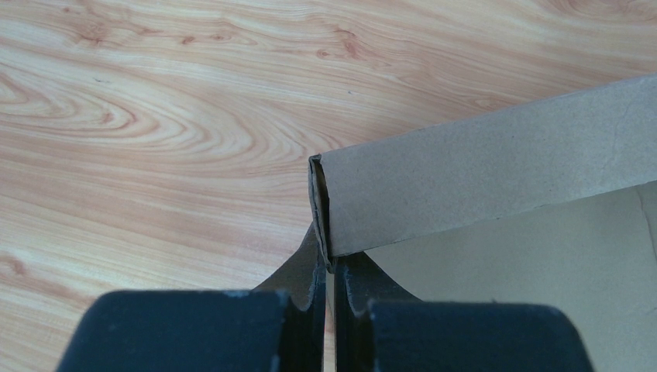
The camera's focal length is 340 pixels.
**The cardboard box located at x=498, y=201 sideways from the fingers: how far (centimeters)?**
Right 4.8 centimetres

**How far does the camera sit from the cardboard box located at x=498, y=201 (centimeters)?**
~9.5 centimetres

